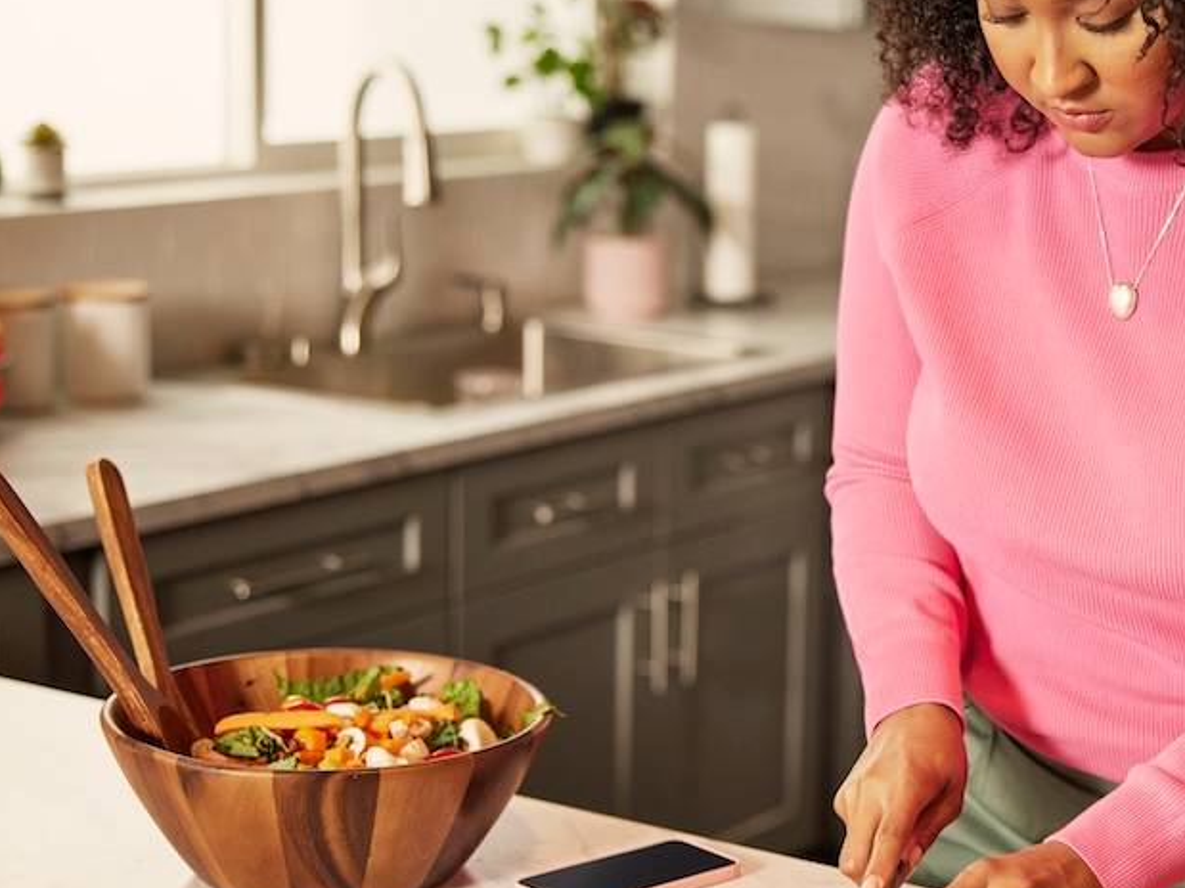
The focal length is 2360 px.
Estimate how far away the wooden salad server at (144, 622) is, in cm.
152.8
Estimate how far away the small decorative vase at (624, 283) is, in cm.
402.0
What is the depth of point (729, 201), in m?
4.137
